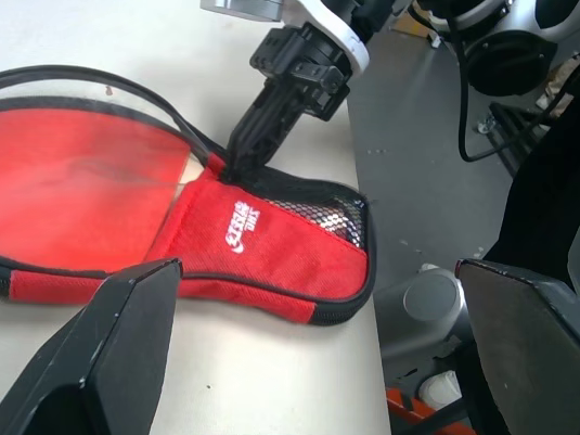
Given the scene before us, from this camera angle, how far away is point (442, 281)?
0.373m

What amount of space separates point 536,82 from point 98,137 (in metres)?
0.334

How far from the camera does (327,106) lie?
283 mm

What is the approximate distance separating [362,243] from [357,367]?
75mm

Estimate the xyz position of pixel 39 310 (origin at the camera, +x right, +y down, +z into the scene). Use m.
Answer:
(-0.116, 0.043, 0.193)

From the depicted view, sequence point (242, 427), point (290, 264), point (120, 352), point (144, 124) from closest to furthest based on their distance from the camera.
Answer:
1. point (120, 352)
2. point (242, 427)
3. point (290, 264)
4. point (144, 124)

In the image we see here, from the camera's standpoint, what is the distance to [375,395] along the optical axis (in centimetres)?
20.8

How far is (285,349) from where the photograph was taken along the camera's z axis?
8.41 inches

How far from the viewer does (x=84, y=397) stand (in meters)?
0.057

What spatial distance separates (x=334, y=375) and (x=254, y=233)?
0.087m

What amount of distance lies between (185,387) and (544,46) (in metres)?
0.342

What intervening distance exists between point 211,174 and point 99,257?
0.094 metres

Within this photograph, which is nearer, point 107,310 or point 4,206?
point 107,310

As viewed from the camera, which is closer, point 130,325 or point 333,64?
point 130,325

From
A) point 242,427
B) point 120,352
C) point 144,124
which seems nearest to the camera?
point 120,352

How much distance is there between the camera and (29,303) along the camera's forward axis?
0.636ft

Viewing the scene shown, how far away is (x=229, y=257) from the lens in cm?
22.4

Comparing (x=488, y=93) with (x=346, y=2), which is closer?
(x=346, y=2)

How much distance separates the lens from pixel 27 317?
0.189 m

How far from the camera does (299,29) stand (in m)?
0.263

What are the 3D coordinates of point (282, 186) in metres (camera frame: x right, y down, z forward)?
(-0.005, -0.020, 0.283)

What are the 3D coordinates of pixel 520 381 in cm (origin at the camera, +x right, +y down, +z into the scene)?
(4.2, 3.0, 7.6)

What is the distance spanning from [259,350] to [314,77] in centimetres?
16.3
